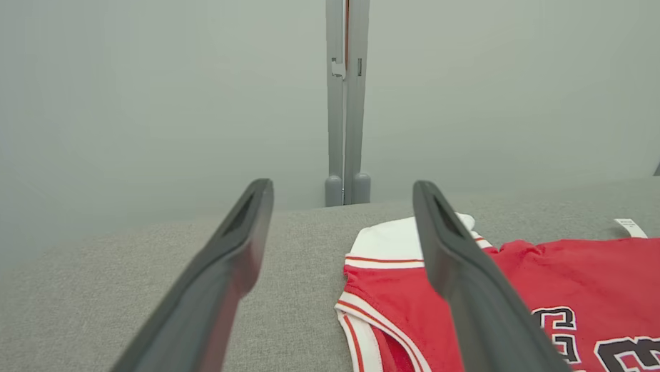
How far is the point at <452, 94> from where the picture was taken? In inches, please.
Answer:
29.7 inches
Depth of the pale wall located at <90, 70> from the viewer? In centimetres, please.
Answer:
60.6 centimetres
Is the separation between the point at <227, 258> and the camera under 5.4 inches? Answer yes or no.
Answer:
yes
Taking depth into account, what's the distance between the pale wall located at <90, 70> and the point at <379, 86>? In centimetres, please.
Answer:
54.3 centimetres
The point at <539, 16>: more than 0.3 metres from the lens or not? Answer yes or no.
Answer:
yes
